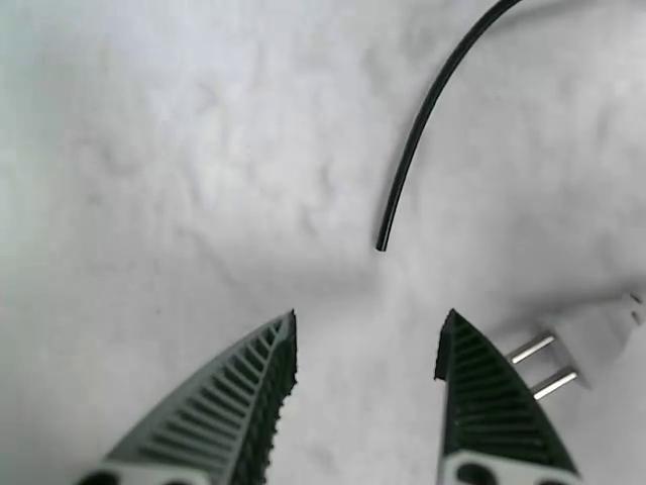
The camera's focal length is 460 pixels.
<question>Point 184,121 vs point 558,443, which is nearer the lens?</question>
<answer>point 558,443</answer>
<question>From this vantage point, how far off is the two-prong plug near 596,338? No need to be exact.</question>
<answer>13 cm</answer>
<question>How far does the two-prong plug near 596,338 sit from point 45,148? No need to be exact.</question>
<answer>17 cm</answer>
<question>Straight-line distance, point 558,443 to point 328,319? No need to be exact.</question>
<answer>7 cm</answer>
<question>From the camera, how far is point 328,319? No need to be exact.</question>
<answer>14 cm</answer>
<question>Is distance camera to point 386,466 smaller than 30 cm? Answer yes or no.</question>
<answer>yes</answer>
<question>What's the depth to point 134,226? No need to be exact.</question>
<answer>14 cm</answer>
